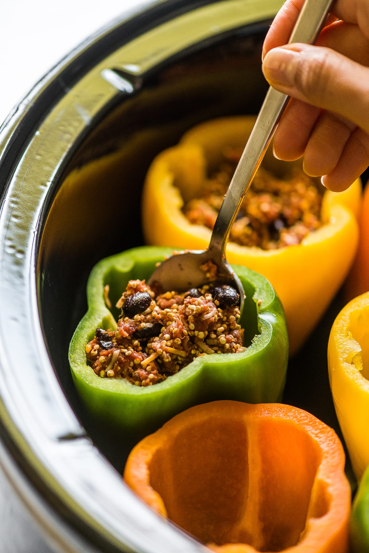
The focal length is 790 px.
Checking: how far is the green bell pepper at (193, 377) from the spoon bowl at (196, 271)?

Roughly 49 millimetres.

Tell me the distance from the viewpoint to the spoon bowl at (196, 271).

Somewhere near 303 millimetres.

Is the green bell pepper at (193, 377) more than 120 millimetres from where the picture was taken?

yes

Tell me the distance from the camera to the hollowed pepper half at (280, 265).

It's roughly 324 millimetres from the lens.

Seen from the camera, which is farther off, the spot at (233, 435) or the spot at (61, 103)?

The spot at (61, 103) is the more distant one.

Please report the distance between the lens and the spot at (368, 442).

269 millimetres or so.

